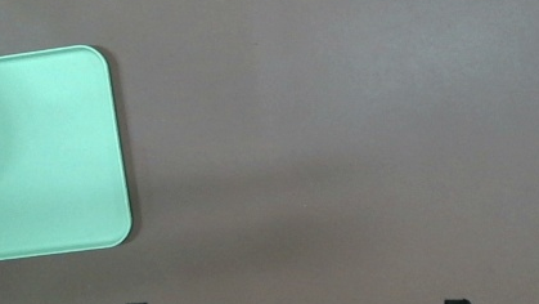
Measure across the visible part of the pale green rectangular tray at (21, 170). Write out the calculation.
Actual size: about 26.7 cm
Edges: (1, 56), (25, 256)
Size in pixels = sqrt((25 - 1)^2 + (256 - 56)^2) = 201 px
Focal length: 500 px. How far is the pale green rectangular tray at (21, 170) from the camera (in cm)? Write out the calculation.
Depth = focal length * actual size / size in pixels = 500 * 26.7 / 201 = 66.4 cm
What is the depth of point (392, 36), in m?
0.62
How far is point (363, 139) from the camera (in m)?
0.63
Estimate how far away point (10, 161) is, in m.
0.65
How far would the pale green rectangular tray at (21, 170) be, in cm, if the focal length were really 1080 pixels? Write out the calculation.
Depth = focal length * actual size / size in pixels = 1080 * 26.7 / 201 = 143.5 cm
